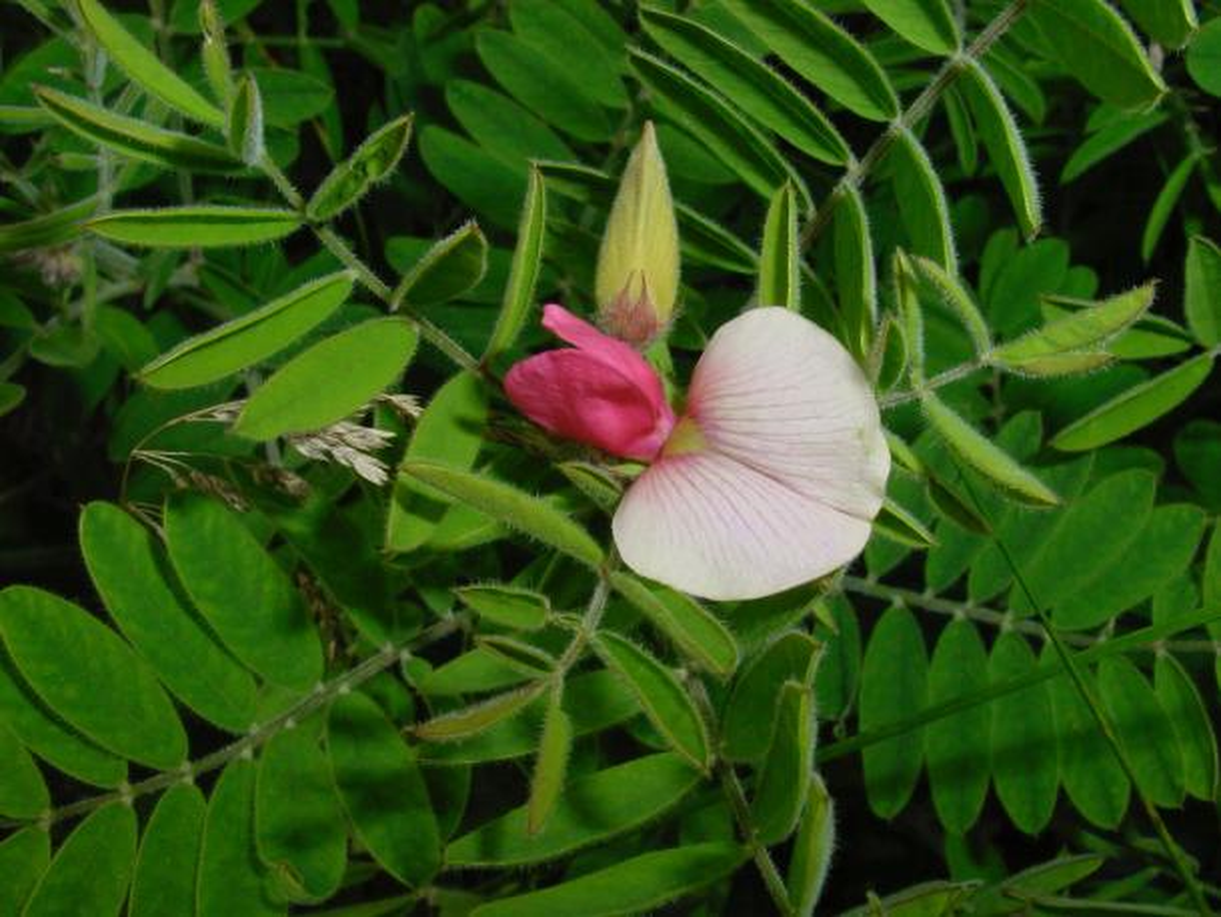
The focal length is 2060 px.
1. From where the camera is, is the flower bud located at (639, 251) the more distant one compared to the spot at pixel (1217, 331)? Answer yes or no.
no
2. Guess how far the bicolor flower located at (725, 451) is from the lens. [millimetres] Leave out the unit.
160
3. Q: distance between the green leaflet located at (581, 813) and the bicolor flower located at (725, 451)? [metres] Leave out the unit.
0.04
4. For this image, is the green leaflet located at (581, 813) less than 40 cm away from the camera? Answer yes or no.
yes
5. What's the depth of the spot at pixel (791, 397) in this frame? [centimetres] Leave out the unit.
16
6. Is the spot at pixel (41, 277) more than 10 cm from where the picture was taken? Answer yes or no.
yes
